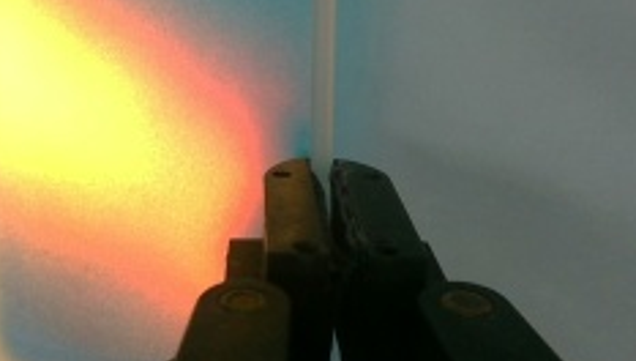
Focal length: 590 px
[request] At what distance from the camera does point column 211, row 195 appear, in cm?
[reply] Somewhere near 9.5 centimeters.
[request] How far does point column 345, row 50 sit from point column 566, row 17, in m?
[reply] My estimate is 0.043 meters.
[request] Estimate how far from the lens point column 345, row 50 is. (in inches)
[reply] Roughly 4.8 inches.
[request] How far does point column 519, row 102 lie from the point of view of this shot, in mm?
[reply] Estimated at 122 millimeters.
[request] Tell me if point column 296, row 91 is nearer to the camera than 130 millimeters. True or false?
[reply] true
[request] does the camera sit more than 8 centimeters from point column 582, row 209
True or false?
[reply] true
